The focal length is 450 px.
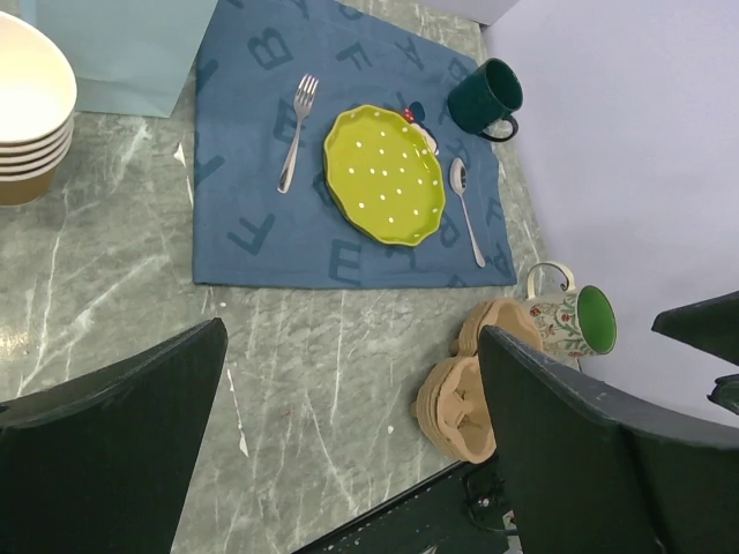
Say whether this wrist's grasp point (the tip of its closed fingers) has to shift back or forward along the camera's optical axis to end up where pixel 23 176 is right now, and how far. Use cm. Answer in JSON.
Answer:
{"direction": "forward", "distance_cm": 15.5}

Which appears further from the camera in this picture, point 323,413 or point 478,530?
point 478,530

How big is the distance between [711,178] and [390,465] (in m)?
0.598

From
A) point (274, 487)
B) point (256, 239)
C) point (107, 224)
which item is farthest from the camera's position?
point (256, 239)

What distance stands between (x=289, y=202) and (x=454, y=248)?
0.264 metres

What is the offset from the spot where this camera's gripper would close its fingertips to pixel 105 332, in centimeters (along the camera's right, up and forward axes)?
(-22.4, -2.9, 24.3)

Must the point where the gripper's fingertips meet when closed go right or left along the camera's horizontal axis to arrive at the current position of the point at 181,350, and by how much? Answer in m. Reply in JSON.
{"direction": "left", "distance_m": 0.042}

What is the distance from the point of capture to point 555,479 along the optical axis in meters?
0.088

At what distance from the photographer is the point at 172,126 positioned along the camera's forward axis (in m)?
0.468

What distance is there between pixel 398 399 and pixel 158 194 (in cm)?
35.4

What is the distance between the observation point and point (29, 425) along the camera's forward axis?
65 millimetres

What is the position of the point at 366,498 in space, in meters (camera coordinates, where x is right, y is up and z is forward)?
(-0.001, -0.243, 0.500)

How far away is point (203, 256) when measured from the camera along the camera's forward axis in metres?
0.443

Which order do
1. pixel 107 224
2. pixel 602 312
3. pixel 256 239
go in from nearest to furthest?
pixel 107 224 → pixel 256 239 → pixel 602 312

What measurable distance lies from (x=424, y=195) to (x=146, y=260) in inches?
14.86

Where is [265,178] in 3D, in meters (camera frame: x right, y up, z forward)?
(-0.115, 0.114, 0.507)

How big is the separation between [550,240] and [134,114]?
70.0 cm

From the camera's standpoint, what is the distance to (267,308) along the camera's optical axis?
483 millimetres

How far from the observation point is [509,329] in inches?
24.18

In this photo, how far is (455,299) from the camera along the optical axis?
64.8 centimetres

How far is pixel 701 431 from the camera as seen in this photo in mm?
68

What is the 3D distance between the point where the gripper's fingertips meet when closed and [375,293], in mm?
420

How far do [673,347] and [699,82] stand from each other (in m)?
0.395

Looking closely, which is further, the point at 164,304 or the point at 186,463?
the point at 164,304

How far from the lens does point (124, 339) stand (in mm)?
399

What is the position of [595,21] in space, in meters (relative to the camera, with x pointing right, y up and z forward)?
(0.370, 0.420, 0.726)
